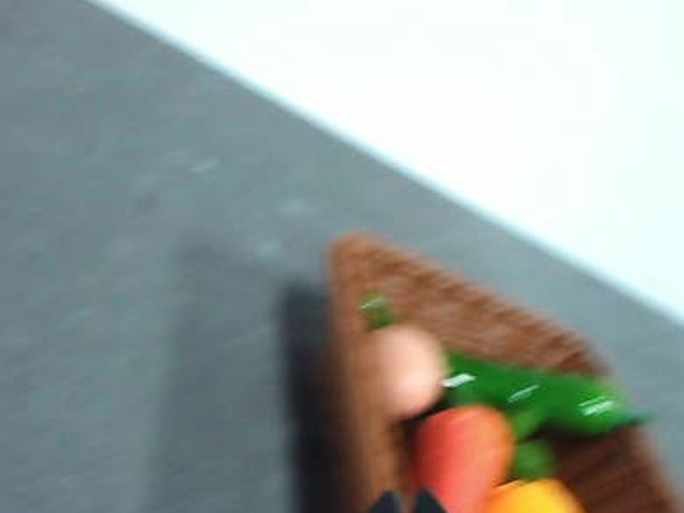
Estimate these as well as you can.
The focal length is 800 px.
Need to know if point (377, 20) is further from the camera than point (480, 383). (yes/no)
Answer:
Yes
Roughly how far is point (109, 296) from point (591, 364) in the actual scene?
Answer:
Around 276 millimetres
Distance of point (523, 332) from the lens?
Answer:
Around 474 millimetres
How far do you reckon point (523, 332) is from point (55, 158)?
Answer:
Around 284 millimetres
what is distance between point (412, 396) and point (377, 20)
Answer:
Around 415 millimetres
